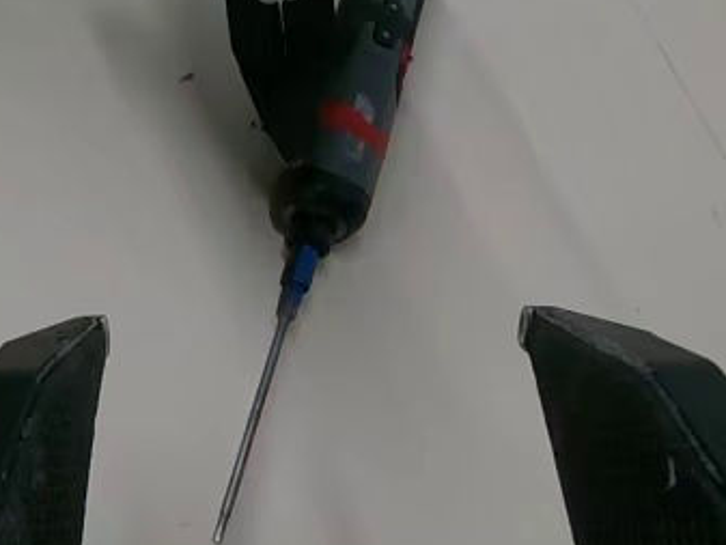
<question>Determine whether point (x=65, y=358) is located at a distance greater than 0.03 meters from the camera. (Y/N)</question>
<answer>Y</answer>
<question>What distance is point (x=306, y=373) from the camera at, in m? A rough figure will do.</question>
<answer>~0.28 meters</answer>
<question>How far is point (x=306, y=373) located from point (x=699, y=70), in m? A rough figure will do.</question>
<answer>~0.26 meters</answer>
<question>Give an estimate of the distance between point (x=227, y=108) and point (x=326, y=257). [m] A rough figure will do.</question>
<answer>~0.07 meters</answer>
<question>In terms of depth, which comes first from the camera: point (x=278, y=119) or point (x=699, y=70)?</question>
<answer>Point (x=278, y=119)</answer>
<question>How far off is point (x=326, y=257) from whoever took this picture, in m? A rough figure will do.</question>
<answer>~0.30 meters</answer>
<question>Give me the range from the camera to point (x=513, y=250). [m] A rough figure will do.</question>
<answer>~0.33 meters</answer>
